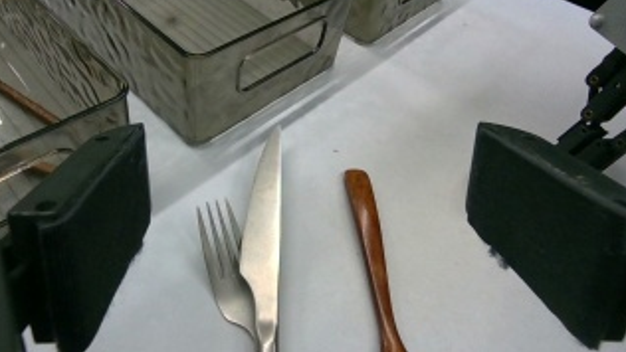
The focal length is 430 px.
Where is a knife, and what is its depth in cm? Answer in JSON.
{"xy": [262, 230], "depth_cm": 23.1}
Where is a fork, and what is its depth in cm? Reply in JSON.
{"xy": [232, 293], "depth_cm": 21.7}
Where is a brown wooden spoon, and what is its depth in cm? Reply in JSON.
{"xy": [357, 182], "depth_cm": 26.9}
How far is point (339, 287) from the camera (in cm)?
22.9
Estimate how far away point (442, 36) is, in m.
0.416
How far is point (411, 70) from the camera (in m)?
0.373
